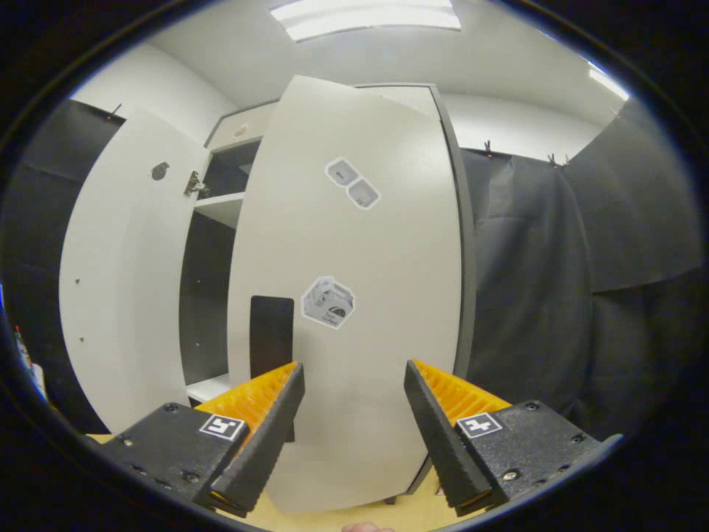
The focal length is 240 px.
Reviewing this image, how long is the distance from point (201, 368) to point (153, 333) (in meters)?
0.17

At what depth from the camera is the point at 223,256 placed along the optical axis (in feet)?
1.68

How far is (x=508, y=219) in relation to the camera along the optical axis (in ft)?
2.56

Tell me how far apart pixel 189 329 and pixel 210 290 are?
11.7 cm

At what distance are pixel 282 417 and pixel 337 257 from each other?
19.9cm

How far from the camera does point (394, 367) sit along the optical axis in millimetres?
247

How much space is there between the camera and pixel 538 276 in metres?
0.71

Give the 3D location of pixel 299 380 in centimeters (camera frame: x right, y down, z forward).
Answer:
(-3.5, 8.2, 13.1)

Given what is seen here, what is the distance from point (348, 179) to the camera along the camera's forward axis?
10.99 inches

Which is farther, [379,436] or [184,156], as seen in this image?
[184,156]

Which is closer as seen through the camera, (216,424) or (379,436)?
(216,424)

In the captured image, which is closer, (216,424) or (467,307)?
(216,424)

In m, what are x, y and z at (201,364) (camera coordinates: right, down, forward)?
(-0.346, 0.251, 0.406)

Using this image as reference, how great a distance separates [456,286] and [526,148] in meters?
1.15

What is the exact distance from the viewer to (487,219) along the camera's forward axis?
2.635 ft

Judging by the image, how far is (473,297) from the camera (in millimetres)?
266

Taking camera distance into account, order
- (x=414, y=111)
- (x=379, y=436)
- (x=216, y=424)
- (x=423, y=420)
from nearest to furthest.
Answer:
(x=216, y=424), (x=423, y=420), (x=379, y=436), (x=414, y=111)

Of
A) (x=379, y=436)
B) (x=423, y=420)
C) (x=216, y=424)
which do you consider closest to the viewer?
(x=216, y=424)

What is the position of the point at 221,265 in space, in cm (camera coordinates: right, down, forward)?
(-32.0, -0.3, 50.7)

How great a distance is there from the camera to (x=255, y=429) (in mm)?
67

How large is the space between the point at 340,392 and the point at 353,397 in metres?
0.02

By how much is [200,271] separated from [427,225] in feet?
1.49

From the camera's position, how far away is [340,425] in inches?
9.06
